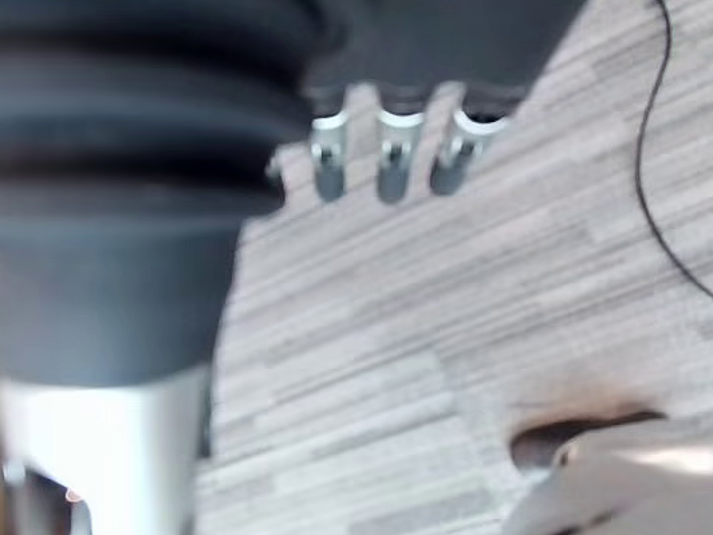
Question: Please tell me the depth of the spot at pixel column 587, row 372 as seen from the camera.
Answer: 50.6 centimetres

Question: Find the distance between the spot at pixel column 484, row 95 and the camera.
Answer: 10.0 centimetres

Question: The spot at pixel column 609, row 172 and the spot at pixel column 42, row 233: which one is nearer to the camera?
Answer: the spot at pixel column 42, row 233

